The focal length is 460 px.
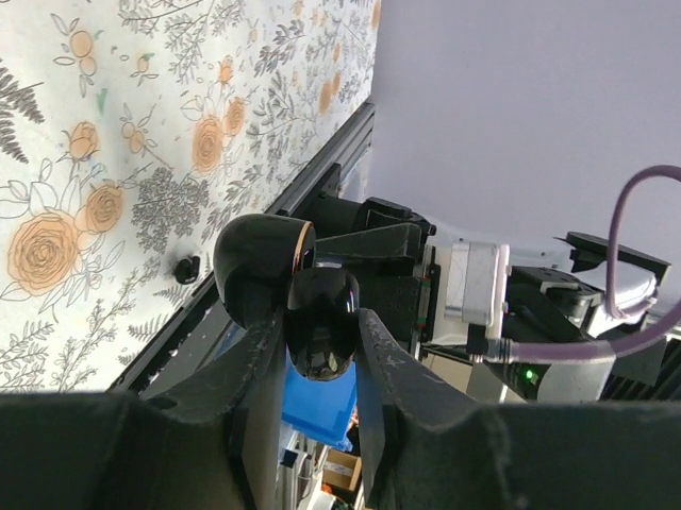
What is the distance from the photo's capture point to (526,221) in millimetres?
854

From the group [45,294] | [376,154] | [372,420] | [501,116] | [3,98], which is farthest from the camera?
[376,154]

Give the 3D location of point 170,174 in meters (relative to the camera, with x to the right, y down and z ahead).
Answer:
(-0.111, -0.053, 0.296)

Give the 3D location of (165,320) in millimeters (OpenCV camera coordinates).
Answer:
(-129, 48, 333)

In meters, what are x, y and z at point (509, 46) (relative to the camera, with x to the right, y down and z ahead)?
(0.255, -0.317, 0.700)

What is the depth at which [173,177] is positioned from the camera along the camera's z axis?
0.301 meters

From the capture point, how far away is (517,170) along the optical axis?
80.7 centimetres

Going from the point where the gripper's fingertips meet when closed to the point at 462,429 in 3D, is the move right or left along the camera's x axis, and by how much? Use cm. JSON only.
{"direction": "right", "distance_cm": 1.8}

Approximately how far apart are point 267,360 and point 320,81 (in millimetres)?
483

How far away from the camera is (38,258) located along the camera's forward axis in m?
0.212

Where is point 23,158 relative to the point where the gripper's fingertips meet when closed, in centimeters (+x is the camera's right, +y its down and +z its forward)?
(-12.9, -6.2, 4.2)

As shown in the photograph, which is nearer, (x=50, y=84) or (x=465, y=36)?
(x=50, y=84)

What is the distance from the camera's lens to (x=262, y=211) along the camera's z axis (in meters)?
0.458

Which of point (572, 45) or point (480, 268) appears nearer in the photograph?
point (480, 268)

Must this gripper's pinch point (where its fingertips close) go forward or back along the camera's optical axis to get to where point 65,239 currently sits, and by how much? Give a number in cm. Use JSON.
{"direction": "forward", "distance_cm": 7.5}

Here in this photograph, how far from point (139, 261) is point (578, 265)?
0.461 meters

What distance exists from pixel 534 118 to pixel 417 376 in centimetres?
76.2

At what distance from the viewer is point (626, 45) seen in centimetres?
65.3

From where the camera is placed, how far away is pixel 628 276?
1.597 feet

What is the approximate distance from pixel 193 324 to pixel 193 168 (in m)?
0.135

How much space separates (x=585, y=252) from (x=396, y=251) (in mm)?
352

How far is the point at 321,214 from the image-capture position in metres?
0.576

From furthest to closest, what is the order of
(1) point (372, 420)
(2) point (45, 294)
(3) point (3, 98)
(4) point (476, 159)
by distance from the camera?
(4) point (476, 159)
(2) point (45, 294)
(3) point (3, 98)
(1) point (372, 420)

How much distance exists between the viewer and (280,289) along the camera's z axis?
134mm

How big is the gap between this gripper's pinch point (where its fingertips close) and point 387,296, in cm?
15.0

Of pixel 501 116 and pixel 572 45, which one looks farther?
pixel 501 116

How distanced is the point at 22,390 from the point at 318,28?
16.53 inches
